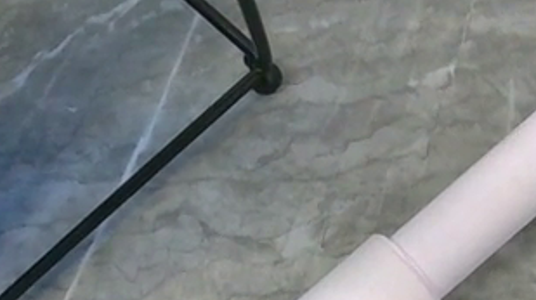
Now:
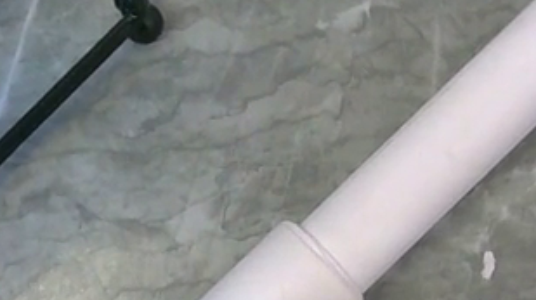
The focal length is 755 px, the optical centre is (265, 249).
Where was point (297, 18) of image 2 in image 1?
[392, 76]
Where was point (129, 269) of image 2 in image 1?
[240, 278]
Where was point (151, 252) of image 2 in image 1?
[260, 264]
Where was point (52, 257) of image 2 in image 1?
[178, 265]
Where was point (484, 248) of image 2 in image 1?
out of view
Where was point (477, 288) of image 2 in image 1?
out of view
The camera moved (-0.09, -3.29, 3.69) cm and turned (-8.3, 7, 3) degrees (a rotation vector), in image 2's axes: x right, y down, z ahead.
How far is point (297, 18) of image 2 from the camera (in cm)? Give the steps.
In image 1: (392, 76)
Lens distortion: small
With the camera's turn undone = (392, 76) rotated by (8.3, -7, -3) degrees = (290, -45)
Disparity in y = -45 - 18 = -63 px
Pixels from centre = -45 - 249 = -294 px
Depth = (focal length * move down - pixels from centre * move ahead) / disparity = (755 * (-3.29) - (-294) * 3.69) / (-63) = (-2483.95 - (-1084.86)) / (-63) = -1399.09 / (-63) = 22.2 cm
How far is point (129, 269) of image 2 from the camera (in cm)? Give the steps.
In image 1: (240, 278)
Lens distortion: small
With the camera's turn undone = (240, 278) rotated by (8.3, -7, -3) degrees = (145, 172)
Disparity in y = 172 - 269 = -97 px
Pixels from centre = 172 - 249 = -77 px
Depth = (focal length * move down - pixels from centre * move ahead) / disparity = (755 * (-3.29) - (-77) * 3.69) / (-97) = (-2483.95 - (-284.13)) / (-97) = -2199.82 / (-97) = 22.7 cm
